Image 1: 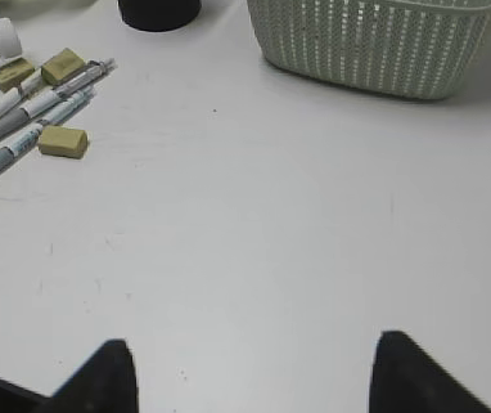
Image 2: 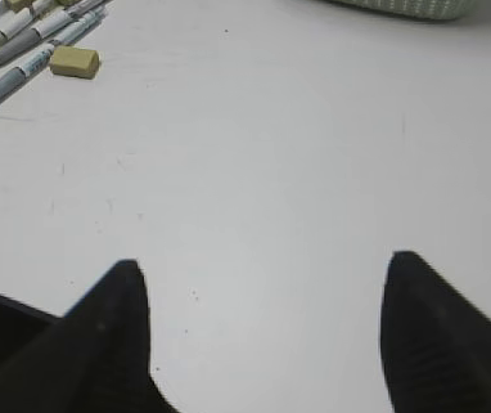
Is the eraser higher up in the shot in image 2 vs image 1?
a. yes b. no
a
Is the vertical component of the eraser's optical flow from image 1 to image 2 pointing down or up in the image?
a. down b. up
b
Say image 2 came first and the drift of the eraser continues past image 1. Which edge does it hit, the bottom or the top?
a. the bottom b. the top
a
